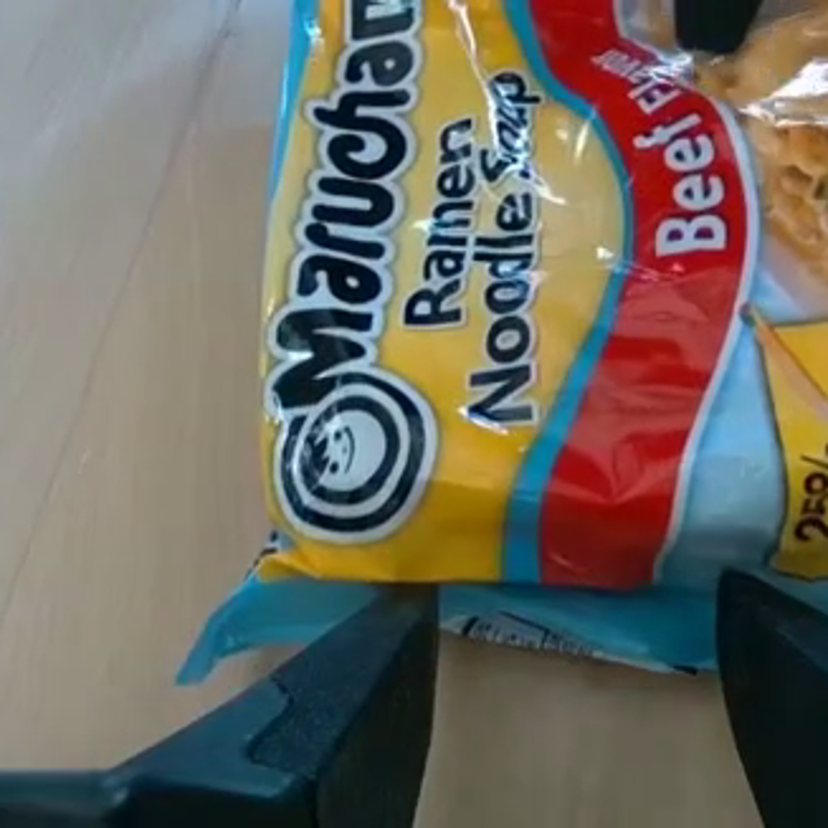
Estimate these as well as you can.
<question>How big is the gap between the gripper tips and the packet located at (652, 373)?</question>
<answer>3.2 centimeters away.</answer>
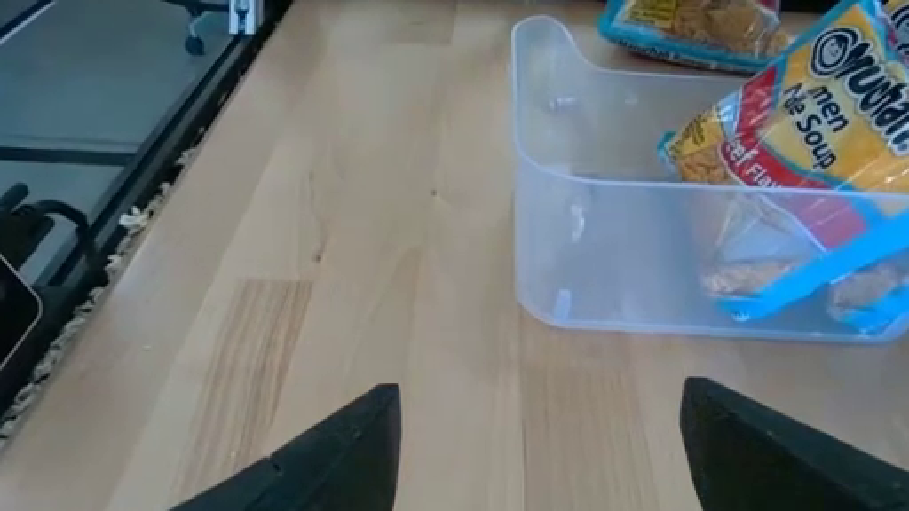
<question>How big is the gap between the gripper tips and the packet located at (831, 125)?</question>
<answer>19.1 centimeters away.</answer>
